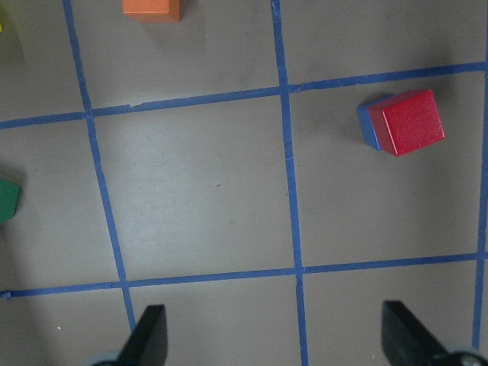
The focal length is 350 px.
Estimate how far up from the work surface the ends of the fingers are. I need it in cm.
around 30.1 centimetres

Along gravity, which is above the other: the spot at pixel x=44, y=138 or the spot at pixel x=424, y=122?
the spot at pixel x=424, y=122

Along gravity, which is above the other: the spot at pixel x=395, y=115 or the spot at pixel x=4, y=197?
the spot at pixel x=395, y=115

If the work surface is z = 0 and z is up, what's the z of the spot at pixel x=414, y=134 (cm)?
around 9.5 centimetres

